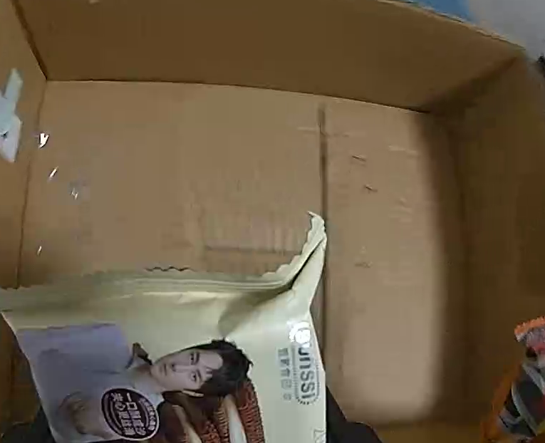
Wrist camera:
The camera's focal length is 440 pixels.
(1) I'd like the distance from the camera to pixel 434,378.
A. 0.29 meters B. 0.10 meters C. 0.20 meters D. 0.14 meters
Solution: A
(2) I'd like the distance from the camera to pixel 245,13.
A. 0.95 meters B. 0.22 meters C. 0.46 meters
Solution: B
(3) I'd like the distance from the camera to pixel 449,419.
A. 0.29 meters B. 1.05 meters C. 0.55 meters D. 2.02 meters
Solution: A
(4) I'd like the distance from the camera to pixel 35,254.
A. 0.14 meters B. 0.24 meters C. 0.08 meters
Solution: B
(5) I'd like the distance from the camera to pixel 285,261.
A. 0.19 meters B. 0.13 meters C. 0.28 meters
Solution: C
